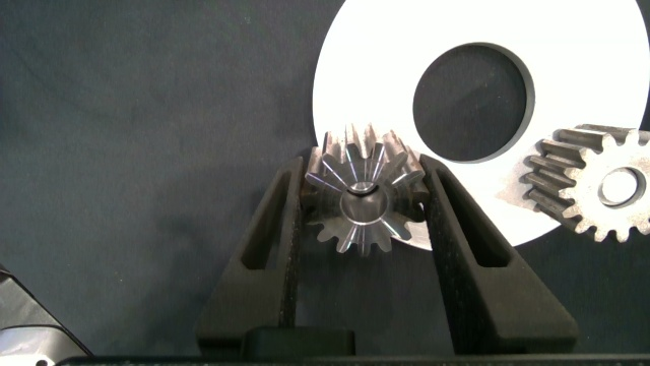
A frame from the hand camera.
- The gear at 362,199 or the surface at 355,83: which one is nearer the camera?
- That's the gear at 362,199.
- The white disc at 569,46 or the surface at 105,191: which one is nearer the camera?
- That's the white disc at 569,46.
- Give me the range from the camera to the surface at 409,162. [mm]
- The camera is 112 mm from the surface at 409,162.
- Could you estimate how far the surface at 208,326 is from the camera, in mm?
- Looks like 65 mm.
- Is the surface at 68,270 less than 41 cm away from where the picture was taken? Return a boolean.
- True
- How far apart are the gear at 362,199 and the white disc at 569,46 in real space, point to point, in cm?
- That's roughly 10.1 cm.
